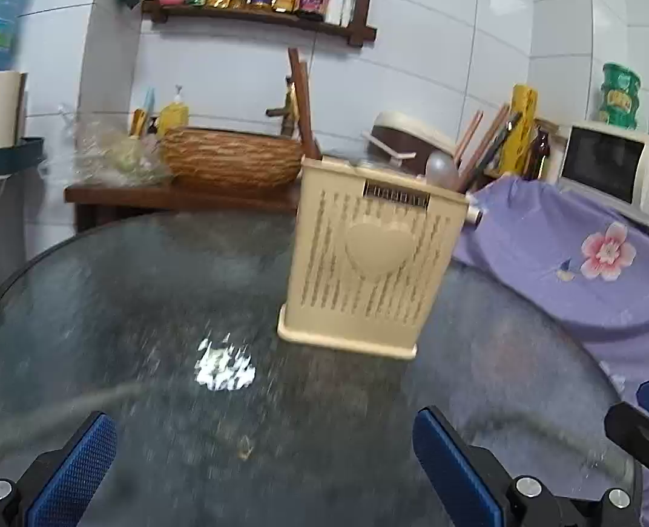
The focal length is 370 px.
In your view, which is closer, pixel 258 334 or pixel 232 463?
pixel 232 463

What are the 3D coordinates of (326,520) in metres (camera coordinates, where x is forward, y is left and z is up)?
(0.165, -0.006, -0.136)

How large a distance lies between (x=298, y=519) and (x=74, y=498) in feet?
0.445

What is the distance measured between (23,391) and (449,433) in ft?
0.859

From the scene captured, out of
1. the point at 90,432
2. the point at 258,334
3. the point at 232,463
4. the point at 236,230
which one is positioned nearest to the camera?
the point at 90,432

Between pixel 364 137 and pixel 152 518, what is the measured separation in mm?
1289

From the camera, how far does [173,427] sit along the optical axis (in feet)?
0.660

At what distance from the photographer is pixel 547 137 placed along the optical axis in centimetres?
104.0

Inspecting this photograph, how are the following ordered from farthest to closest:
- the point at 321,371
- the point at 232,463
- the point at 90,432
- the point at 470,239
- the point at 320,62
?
the point at 320,62 → the point at 470,239 → the point at 321,371 → the point at 232,463 → the point at 90,432

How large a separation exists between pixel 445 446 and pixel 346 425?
0.166 metres

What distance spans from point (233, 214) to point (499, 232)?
2.102 feet

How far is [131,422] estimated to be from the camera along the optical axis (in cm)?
19.4

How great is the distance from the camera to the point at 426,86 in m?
1.234

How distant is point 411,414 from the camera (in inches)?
10.47

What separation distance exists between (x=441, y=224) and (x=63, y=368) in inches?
12.39

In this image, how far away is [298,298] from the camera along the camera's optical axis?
0.313 m

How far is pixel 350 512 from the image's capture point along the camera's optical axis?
0.173 meters

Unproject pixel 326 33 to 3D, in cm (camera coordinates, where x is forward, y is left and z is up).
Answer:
(110.3, -3.8, 79.1)

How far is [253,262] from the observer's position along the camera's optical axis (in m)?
0.485

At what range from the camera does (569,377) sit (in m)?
0.377

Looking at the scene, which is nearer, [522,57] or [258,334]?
[258,334]

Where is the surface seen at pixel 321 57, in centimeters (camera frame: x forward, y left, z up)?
(114.0, -1.6, 70.8)
